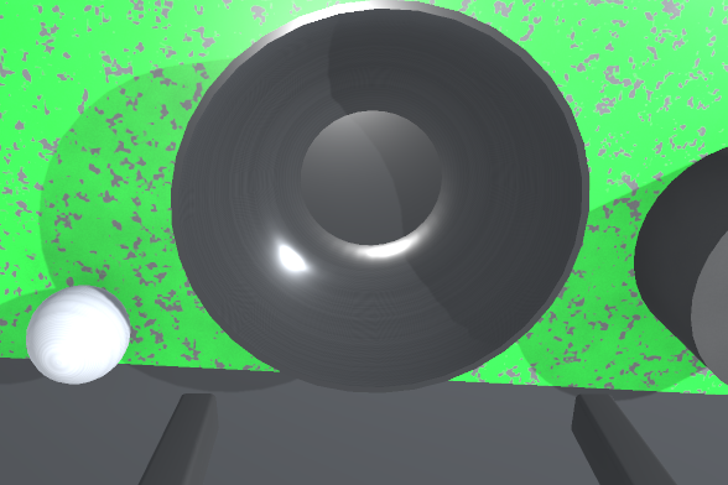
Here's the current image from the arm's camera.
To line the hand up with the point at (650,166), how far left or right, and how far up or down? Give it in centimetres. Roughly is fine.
13 cm right, 0 cm up
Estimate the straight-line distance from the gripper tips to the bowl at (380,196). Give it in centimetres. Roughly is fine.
roughly 16 cm
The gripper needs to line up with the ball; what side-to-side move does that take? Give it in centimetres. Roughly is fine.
13 cm left
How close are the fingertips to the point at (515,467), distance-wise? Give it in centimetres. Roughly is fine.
roughly 25 cm
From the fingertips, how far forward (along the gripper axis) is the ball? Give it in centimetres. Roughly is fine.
roughly 12 cm
